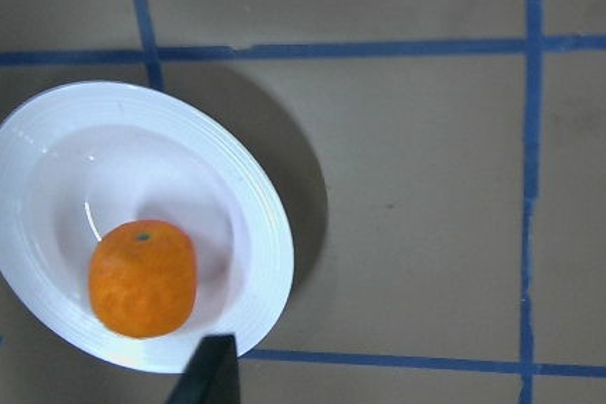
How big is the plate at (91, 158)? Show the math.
Real span ≈ 22.1 cm
Edges: (0, 125), (270, 328)
Span in the image = √((270 - 0)² + (328 - 125)²) = 338 px
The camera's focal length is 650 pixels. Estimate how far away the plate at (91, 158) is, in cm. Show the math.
Distance from the camera = focal length × real span / span in the image = 650 × 22.1 / 338 = 42.5 cm
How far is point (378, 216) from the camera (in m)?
0.44
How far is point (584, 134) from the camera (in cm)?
40.2
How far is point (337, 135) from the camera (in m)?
0.42
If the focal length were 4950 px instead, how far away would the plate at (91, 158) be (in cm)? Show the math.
Distance from the camera = focal length × real span / span in the image = 4950 × 22.1 / 338 = 323.7 cm
